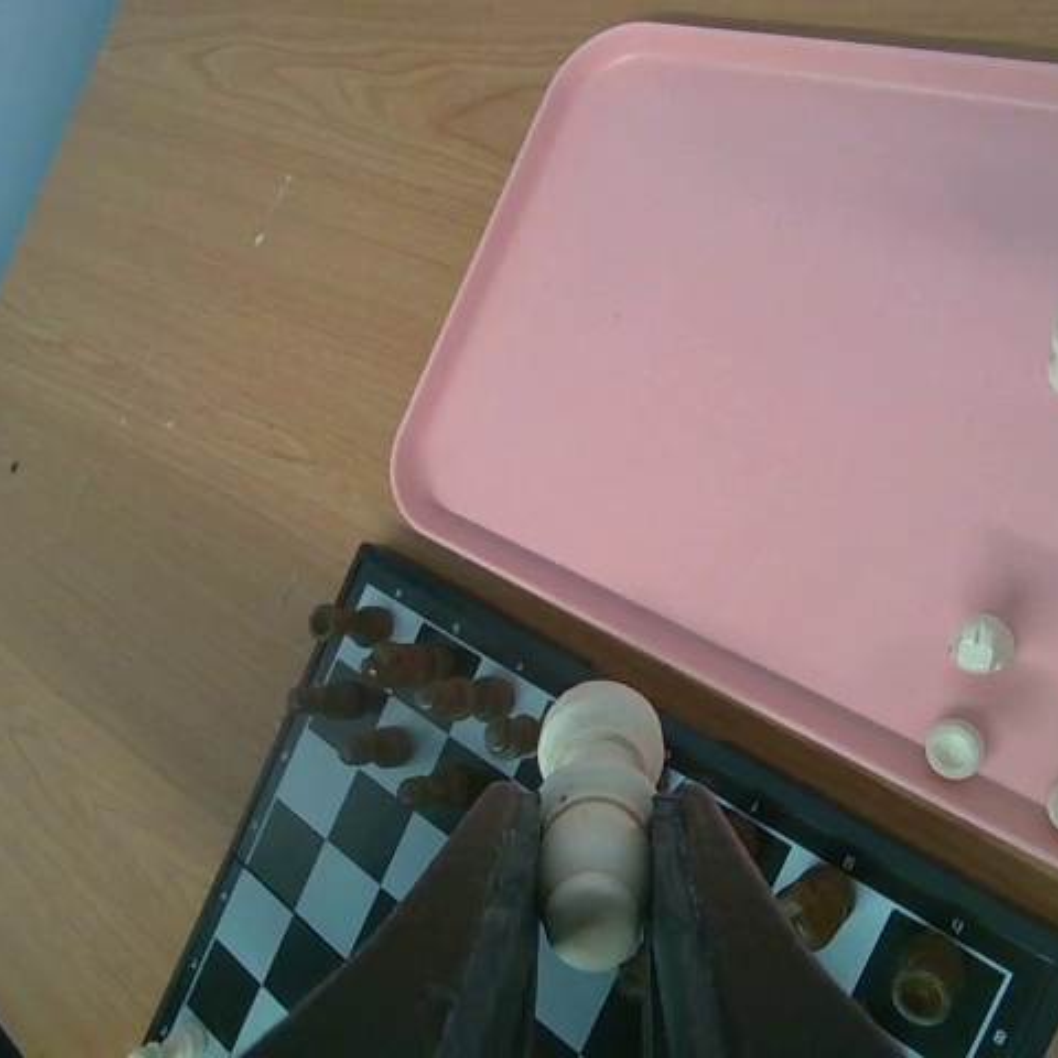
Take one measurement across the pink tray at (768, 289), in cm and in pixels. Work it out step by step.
Physical span ≈ 23.3 cm
Edge pixels: (826, 748), (901, 49)
Span in pixels = √((901 - 826)² + (748 - 49)²) = 703 px
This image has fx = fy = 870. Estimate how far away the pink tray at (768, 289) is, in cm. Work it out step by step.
Depth = focal length × physical span / span in pixels = 870 × 23.3 / 703 = 28.8 cm
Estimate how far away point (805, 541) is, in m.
0.286
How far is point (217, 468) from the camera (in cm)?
42.4
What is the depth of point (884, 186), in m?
0.293
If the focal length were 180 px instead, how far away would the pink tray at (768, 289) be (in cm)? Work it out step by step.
Depth = focal length × physical span / span in pixels = 180 × 23.3 / 703 = 6.0 cm
